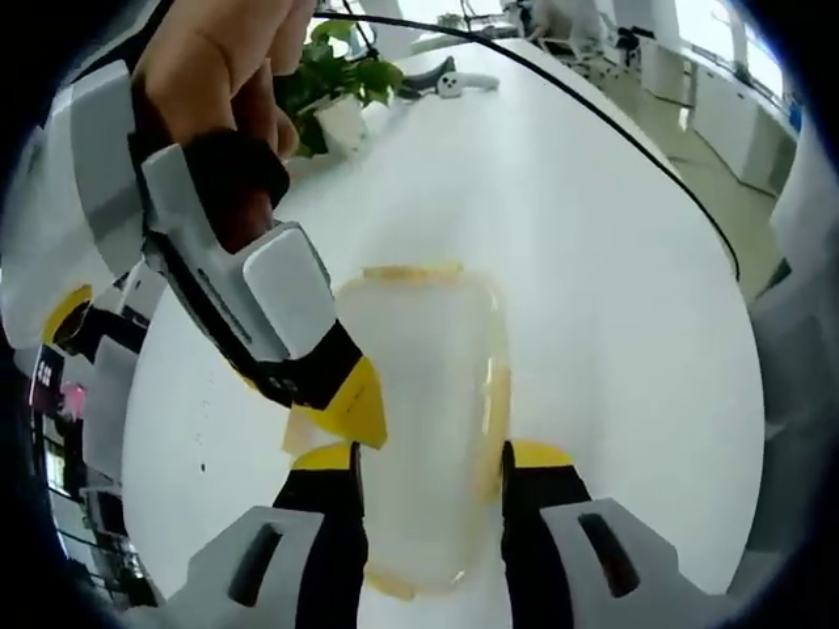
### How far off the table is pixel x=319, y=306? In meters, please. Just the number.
0.145

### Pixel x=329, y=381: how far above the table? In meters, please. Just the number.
0.126

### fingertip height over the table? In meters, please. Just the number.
0.065

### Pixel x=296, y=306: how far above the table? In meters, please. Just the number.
0.151

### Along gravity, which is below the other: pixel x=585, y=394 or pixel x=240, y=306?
pixel x=585, y=394

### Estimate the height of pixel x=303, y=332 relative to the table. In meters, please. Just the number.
0.146

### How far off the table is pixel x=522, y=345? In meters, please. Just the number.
0.000

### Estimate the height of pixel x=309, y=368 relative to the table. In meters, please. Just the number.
0.134

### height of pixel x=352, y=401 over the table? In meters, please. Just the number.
0.116

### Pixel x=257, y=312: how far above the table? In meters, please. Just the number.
0.158

